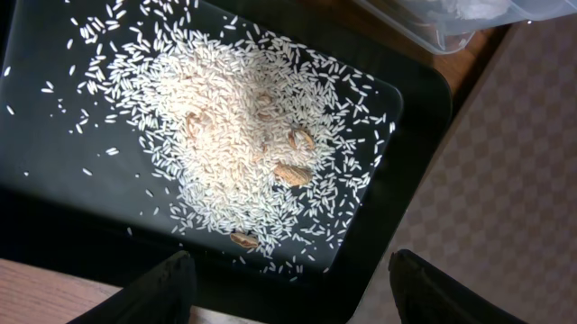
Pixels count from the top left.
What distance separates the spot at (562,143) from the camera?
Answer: 22.9 centimetres.
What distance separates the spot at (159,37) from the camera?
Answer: 17.7 centimetres.
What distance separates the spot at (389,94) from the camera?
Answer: 20.5 centimetres.
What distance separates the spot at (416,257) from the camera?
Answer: 8.0 centimetres.
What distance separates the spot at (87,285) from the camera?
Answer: 21.5 centimetres.
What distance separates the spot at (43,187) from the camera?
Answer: 19.0 centimetres.
